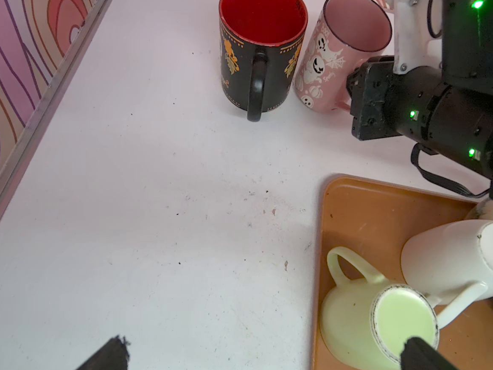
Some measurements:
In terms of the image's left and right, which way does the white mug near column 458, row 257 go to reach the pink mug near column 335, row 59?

Left.

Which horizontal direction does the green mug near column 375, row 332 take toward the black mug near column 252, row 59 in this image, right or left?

Left.

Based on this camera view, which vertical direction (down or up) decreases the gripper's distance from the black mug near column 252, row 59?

Up.

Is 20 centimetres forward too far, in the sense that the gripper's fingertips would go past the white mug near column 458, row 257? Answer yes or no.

Yes.

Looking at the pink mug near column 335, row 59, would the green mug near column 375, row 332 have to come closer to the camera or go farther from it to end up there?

Farther.

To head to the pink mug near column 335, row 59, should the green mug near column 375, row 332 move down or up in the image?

Up.

